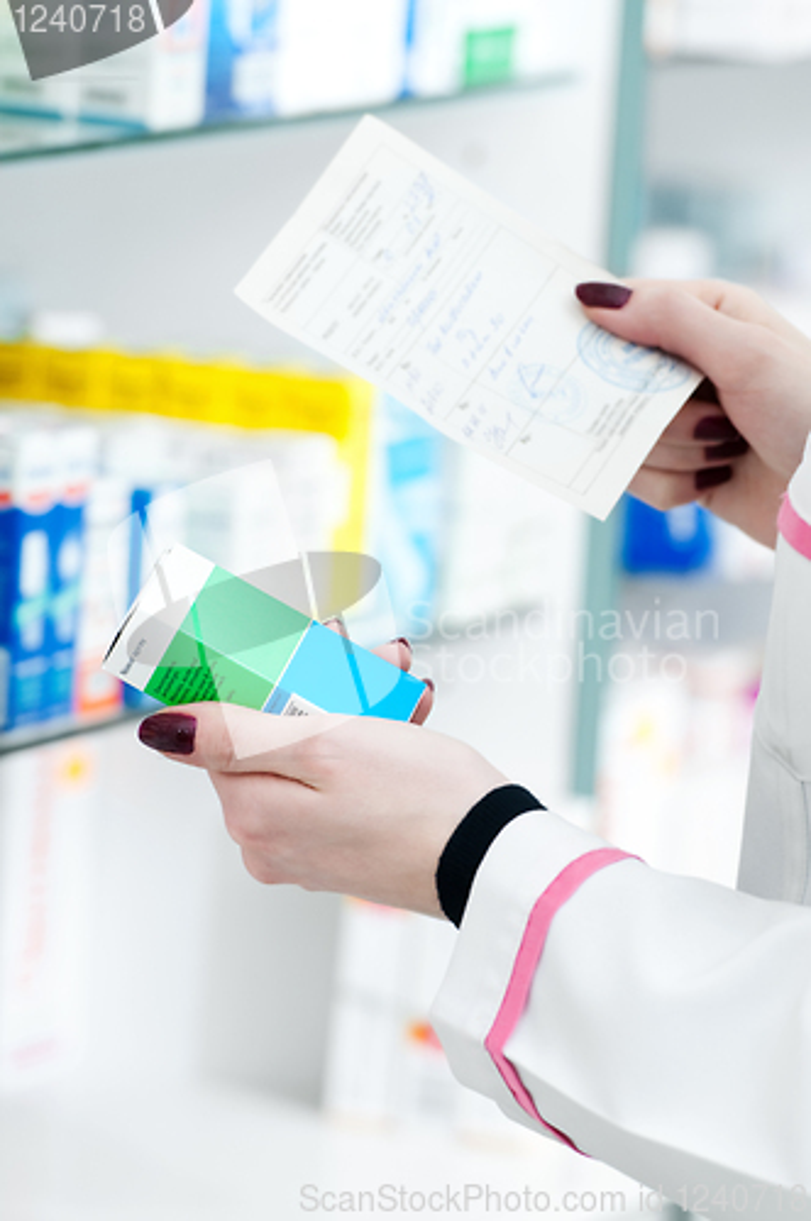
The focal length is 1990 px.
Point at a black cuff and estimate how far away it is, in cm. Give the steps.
Pixel: (477, 843)
Edges: (440, 904), (516, 785)
Apparent span = √((516 − 440)² + (904 − 785)²) = 141 px
Real span ≈ 5.0 cm
Depth = focal length × real span ÷ apparent span = 1990 × 5.0 ÷ 141 = 70.6 cm
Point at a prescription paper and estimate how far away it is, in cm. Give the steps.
Pixel: (467, 318)
Edges: (306, 201), (648, 450)
Apparent span = √((648 − 306)² + (450 − 201)²) = 423 px
Real span ≈ 17.4 cm
Depth = focal length × real span ÷ apparent span = 1990 × 17.4 ÷ 423 = 81.9 cm
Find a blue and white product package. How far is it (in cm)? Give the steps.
Pixel: (67, 557)
Edges: (57, 714), (76, 426)
Apparent span = √((76 − 57)² + (714 − 426)²) = 289 px
Real span ≈ 12.6 cm
Depth = focal length × real span ÷ apparent span = 1990 × 12.6 ÷ 289 = 86.8 cm
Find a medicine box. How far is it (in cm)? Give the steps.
Pixel: (247, 648)
Edges: (128, 616), (418, 699)
Apparent span = √((418 − 128)² + (699 − 616)²) = 302 px
Real span ≈ 10.8 cm
Depth = focal length × real span ÷ apparent span = 1990 × 10.8 ÷ 302 = 71.2 cm
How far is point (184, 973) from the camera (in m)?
1.17
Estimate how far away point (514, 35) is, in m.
1.10
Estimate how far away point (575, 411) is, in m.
0.82
